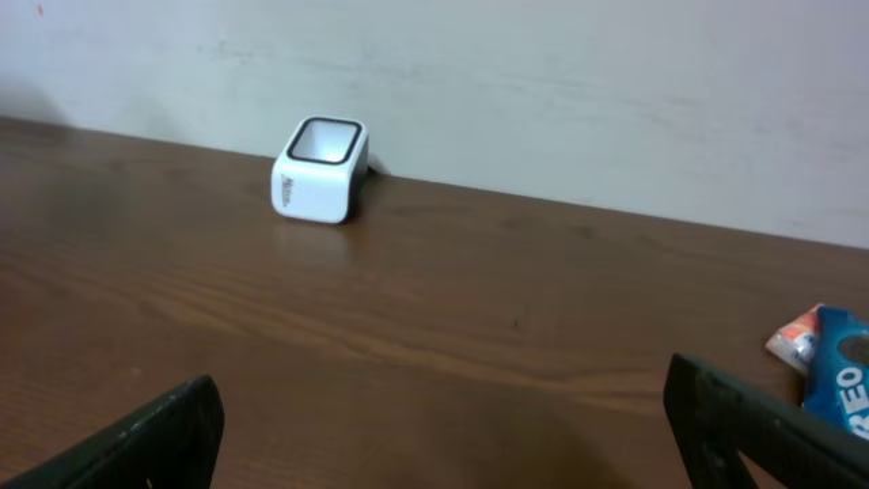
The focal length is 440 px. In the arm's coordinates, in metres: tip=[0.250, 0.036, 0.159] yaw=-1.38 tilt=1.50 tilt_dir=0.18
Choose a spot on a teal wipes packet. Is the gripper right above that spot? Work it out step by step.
Teal wipes packet: pixel (837, 382)
Where the gripper would land: below the image
Offset right in the image ≈ 0.291 m
Offset up in the image ≈ 0.152 m
Image right, in the arm's axes = (cos(yaw), sin(yaw)) = (cos(-1.38), sin(-1.38)) = (0.190, -0.982)
Image up, in the arm's axes = (-sin(yaw), cos(yaw)) = (0.982, 0.190)
Move = offset right · image right + offset up · image up = 0.291 · (0.190, -0.982) + 0.152 · (0.982, 0.190) = (0.205, -0.257) m
Goal = tip + move = (0.250, 0.036) + (0.205, -0.257) = (0.455, -0.221) m
Length of the move = √(0.205² + (-0.257)²) = 0.329 m
Lined up (within 0.02 m)? 0.329 ≥ 0.02, so no
